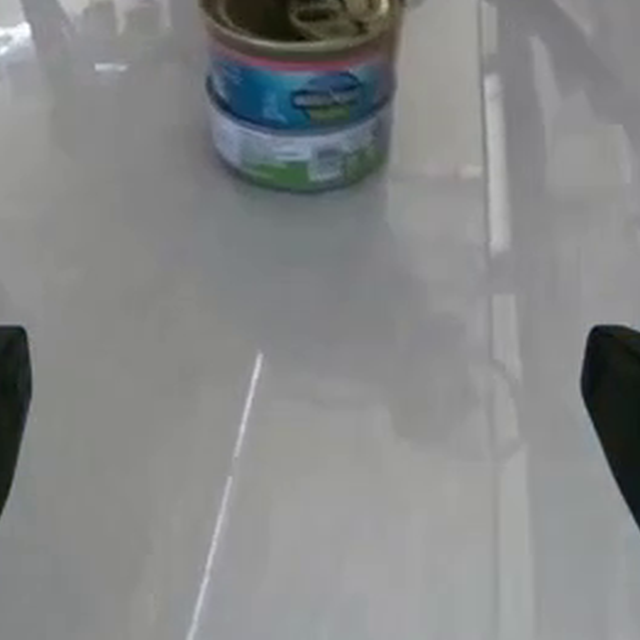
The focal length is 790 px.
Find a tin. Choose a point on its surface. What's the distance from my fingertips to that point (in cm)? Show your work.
Where the fingertips would meet: pixel (312, 358), depth ~ 11.0 cm
Tin: pixel (311, 162), depth ~ 33.9 cm
Forward = object depth - fingertip depth = 33.9 - 11.0 = 22.9 cm
Right of the fingertips ~ 2.1 cm
Down from the fingertips ~ -4.4 cm
Total distance = sqrt(forward**2 + right**2 + down**2) = sqrt(22.9**2 + 2.1**2 + (-4.4)**2) = 23.4 cm
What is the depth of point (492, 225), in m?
0.329
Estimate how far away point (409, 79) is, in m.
0.417
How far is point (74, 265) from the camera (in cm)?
32.4
